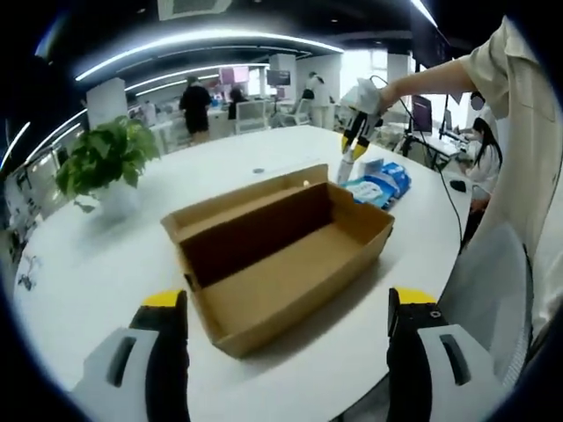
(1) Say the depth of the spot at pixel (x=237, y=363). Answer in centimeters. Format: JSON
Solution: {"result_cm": 16.6}
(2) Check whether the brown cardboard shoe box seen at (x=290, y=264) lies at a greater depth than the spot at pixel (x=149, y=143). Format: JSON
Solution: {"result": false}
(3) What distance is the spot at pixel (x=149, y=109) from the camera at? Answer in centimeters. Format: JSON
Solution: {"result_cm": 346.8}
